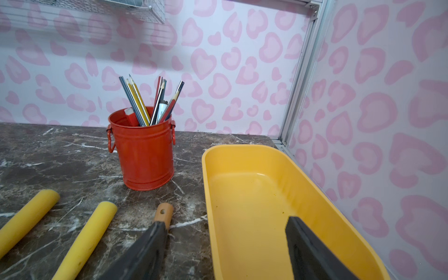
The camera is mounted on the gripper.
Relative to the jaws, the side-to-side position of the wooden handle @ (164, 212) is 8.7 cm left.
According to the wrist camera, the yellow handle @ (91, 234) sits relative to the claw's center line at 9.1 cm down.
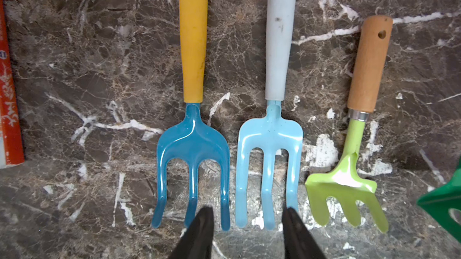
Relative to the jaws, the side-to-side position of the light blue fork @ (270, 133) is 2.2 cm right.
